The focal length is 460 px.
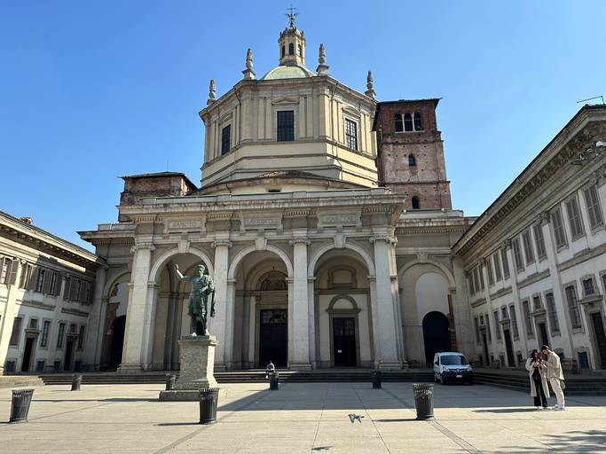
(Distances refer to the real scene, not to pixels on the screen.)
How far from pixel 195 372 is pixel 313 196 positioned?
51.3 feet

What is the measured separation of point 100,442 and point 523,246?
2171 centimetres

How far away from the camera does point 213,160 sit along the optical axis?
39403 millimetres

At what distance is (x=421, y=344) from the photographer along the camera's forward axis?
31291 mm

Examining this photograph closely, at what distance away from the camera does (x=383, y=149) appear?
41376mm

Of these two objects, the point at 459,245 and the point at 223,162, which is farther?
the point at 223,162

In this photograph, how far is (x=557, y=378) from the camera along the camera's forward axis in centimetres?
1186

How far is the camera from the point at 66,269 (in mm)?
32512

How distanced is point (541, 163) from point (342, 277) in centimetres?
1611

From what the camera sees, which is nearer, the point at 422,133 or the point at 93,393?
the point at 93,393

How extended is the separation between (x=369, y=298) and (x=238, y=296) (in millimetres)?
9032

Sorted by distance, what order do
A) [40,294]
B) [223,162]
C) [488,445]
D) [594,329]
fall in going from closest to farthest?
[488,445] < [594,329] < [40,294] < [223,162]

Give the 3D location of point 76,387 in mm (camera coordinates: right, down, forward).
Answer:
(-9616, 6839, 19652)

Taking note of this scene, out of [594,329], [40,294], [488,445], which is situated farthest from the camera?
[40,294]

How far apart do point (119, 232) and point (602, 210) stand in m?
31.4

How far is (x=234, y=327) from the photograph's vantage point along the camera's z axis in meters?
30.9

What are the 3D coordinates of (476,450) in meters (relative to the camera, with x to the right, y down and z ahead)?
(2.58, 3.32, 6.93)

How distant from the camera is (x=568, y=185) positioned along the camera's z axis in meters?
18.7

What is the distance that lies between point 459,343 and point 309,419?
23.6m

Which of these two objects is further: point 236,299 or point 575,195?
point 236,299

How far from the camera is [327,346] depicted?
102 ft

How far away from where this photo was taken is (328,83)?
37987mm

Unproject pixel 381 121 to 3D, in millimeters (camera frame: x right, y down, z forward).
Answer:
(7196, -9705, 42907)
